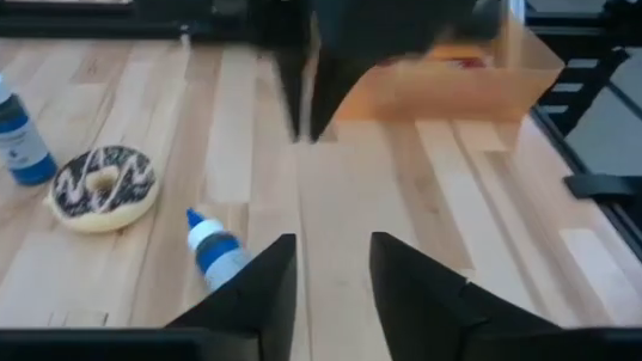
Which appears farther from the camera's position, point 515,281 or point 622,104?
point 622,104

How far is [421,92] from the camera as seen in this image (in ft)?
1.335

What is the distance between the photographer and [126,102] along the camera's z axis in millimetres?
423

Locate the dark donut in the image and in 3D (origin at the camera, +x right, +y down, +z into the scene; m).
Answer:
(103, 187), at (-0.176, 0.005, 0.304)

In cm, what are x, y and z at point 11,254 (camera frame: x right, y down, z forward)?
(-23.7, 5.6, 28.2)

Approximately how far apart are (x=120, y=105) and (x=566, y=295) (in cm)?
45.7

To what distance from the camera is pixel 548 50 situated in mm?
425

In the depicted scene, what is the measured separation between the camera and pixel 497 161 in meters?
0.400

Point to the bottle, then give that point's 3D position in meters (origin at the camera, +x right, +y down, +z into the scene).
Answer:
(213, 248), at (-0.074, 0.046, 0.263)

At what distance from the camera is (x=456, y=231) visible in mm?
334

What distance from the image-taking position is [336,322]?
0.269 meters

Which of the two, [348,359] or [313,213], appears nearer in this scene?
[348,359]

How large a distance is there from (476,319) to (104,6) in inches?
25.97

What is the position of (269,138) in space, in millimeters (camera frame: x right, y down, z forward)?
(-53, -44, 399)

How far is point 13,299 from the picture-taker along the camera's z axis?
259 mm

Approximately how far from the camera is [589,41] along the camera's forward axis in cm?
58.7

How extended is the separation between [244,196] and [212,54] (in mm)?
258

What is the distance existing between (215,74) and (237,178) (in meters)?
0.184

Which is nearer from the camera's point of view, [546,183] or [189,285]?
[189,285]
